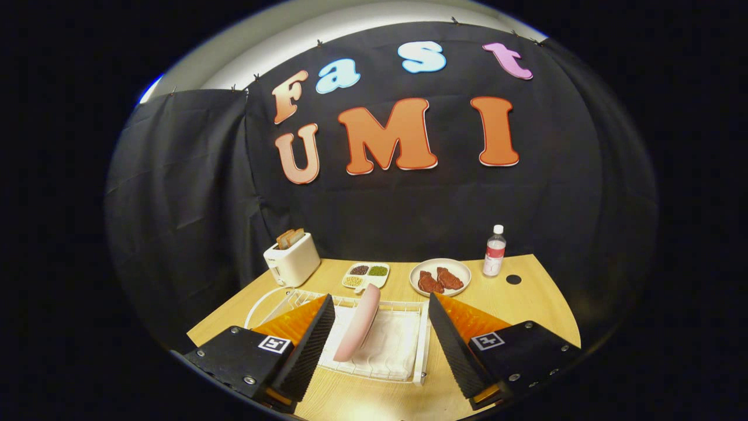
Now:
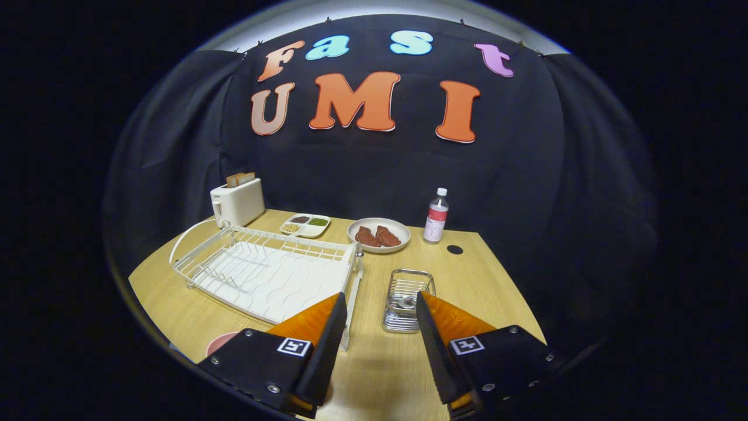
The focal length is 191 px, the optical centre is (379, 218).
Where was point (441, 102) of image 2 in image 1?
[477, 125]
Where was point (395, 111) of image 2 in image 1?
[434, 144]
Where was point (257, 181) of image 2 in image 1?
[308, 237]
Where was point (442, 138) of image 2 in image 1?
[487, 166]
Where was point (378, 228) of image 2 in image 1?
[438, 270]
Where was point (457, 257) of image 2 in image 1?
[516, 287]
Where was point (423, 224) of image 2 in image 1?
[481, 259]
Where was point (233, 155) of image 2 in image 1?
[273, 204]
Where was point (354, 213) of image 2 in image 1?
[410, 255]
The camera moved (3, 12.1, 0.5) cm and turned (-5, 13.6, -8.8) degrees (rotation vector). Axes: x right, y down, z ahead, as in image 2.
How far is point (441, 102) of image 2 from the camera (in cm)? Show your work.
Match in image 1: (477, 125)
Lens distortion: too large to triangulate
Estimated depth: about 54.1 cm
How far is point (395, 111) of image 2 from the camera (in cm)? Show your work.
Match in image 1: (434, 144)
Lens distortion: too large to triangulate
Estimated depth: about 58.5 cm
